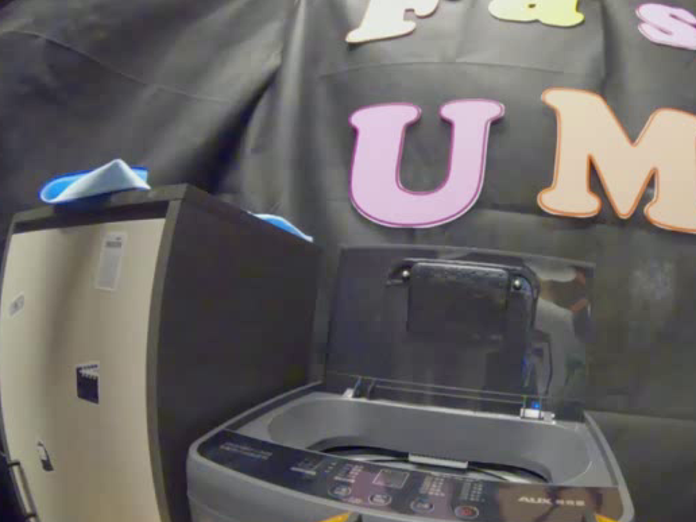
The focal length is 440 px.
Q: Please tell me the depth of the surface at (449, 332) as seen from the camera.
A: About 21 inches.
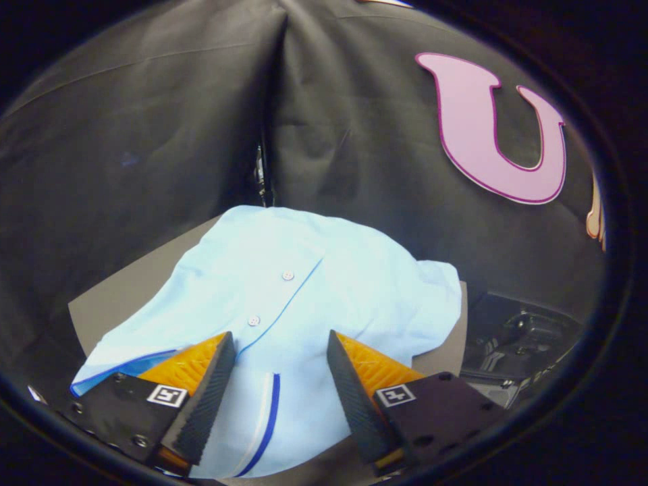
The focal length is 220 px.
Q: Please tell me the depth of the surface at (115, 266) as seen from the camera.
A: About 9 inches.
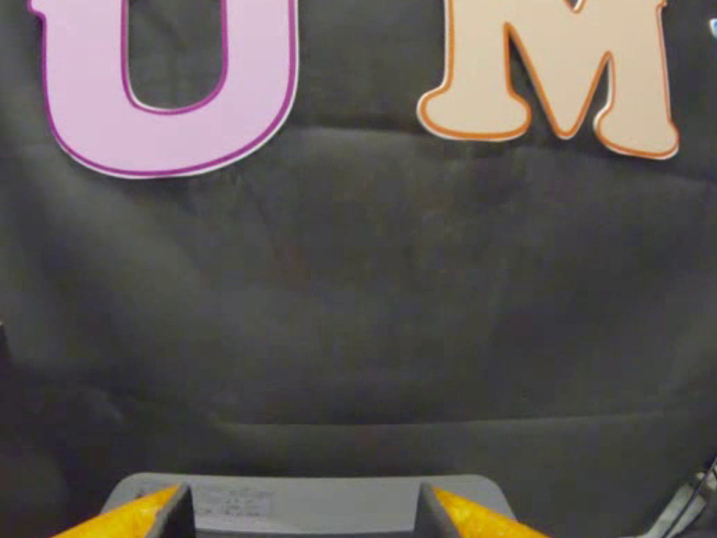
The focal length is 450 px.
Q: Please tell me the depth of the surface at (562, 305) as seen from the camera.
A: About 19 inches.
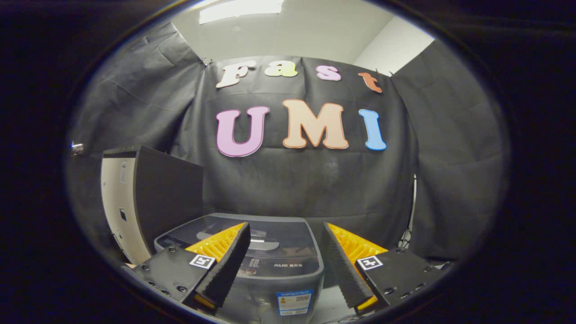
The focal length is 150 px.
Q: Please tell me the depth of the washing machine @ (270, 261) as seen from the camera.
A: About 8 inches.
